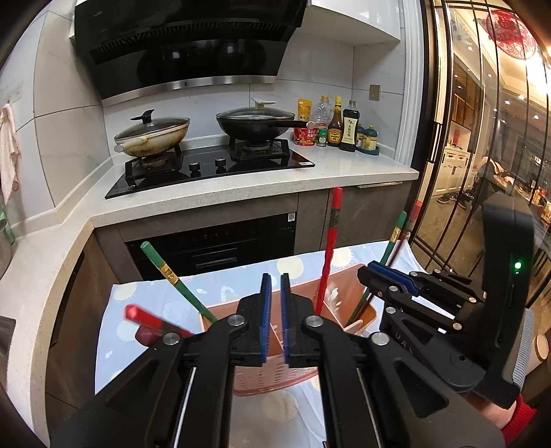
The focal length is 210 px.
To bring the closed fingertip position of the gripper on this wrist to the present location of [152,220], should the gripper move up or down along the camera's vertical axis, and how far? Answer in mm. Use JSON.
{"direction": "up", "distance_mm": 45}

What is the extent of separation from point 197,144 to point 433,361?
1.14 m

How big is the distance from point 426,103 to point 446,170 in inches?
95.81

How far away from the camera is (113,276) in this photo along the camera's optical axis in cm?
56.6

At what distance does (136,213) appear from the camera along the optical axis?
50.8cm

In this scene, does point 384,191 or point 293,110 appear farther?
point 293,110

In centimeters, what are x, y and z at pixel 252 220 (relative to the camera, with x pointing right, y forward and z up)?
(-7.4, 68.2, 1.2)

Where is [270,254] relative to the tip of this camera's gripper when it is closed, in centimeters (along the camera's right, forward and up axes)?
(-2.0, 66.7, -8.2)

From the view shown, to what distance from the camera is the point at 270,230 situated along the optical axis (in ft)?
2.40

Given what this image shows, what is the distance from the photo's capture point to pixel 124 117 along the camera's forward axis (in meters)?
0.77

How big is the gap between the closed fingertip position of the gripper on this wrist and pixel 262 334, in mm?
56

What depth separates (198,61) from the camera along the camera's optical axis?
68.9 cm

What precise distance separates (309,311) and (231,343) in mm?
39

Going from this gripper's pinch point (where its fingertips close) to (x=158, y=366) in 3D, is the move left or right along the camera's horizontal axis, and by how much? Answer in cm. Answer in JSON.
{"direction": "left", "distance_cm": 3.8}

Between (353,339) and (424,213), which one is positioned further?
(424,213)

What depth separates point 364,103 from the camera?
104.4 cm

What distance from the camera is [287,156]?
32.32 inches

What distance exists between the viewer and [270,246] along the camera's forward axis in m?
0.77

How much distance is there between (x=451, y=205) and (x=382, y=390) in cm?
348.9

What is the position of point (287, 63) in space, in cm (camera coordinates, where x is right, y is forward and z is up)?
(6.3, 91.3, 86.9)

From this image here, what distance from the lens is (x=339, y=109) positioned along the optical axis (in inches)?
37.42

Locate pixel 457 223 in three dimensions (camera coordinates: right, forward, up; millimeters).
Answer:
(892, 761, 3)

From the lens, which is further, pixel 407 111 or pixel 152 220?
pixel 407 111

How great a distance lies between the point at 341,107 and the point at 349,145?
0.792 feet

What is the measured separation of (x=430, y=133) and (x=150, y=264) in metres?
1.34

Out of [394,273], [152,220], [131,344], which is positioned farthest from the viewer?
[152,220]

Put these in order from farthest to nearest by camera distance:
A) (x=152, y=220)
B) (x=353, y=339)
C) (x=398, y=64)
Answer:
1. (x=398, y=64)
2. (x=152, y=220)
3. (x=353, y=339)
